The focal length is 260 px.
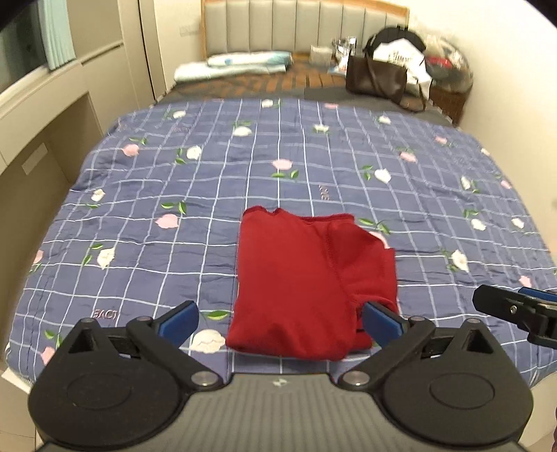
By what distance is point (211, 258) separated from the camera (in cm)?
44.7

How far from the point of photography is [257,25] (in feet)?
4.230

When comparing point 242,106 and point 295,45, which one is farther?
point 295,45

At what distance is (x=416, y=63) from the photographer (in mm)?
1056

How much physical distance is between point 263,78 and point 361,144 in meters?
0.798

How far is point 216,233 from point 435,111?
48.88 inches

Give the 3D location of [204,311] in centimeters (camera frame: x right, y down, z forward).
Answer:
(-12.1, 11.1, 38.8)

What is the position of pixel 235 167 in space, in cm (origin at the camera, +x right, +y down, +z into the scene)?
(-11.3, -18.5, 61.6)

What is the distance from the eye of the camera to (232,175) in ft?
1.961

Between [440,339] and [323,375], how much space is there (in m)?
0.057

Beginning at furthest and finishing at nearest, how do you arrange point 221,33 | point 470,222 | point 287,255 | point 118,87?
point 221,33, point 118,87, point 470,222, point 287,255

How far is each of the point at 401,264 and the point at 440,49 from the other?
6.013 feet

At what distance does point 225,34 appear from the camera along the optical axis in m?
1.331

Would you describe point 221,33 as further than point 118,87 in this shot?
Yes

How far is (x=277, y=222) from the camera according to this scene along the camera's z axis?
465 millimetres

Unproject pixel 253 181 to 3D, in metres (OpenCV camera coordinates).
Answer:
(-0.063, -0.138, 0.583)

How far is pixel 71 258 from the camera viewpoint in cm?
42.4

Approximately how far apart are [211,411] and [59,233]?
0.679m

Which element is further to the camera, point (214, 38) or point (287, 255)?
point (214, 38)

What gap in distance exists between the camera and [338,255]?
0.407 meters

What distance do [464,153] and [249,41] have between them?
1534 mm

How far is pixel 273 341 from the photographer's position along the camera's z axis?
1.008 ft

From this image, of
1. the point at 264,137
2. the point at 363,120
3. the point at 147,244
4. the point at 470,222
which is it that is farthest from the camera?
the point at 363,120
